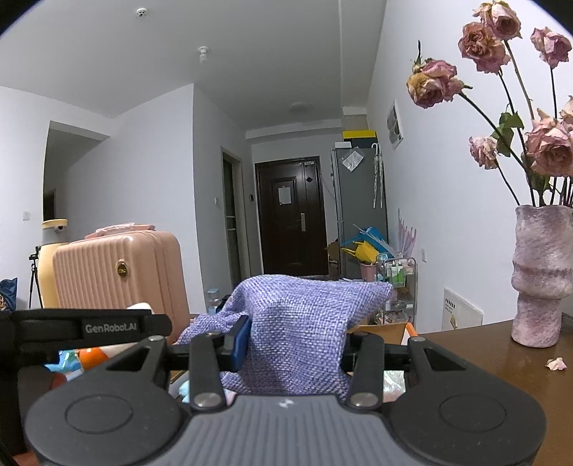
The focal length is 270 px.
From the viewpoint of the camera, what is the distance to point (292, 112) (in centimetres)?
369.6

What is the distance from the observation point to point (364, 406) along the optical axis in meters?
0.05

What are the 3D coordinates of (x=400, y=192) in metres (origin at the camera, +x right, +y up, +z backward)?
(0.952, 0.555, -2.050)

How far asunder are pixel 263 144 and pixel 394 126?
313.7 centimetres

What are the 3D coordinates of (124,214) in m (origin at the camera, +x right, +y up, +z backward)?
(-1.949, 0.527, -2.744)

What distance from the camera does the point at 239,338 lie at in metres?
0.10

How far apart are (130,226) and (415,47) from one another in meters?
1.64

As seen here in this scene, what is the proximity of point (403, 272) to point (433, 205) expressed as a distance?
552mm

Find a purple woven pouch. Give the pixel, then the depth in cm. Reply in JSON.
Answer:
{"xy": [297, 323], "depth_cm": 11.1}

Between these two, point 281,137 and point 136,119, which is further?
point 281,137

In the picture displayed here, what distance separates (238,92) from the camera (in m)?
2.88

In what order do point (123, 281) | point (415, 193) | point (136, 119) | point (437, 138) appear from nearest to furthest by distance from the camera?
point (123, 281), point (437, 138), point (415, 193), point (136, 119)

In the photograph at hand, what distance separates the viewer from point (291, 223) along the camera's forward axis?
4707 millimetres

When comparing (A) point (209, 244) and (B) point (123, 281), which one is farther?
(A) point (209, 244)

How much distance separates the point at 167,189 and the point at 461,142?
8.846ft

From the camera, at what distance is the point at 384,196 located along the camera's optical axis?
272.5cm

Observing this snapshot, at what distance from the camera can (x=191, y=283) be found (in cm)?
273.6

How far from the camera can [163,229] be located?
2691 millimetres
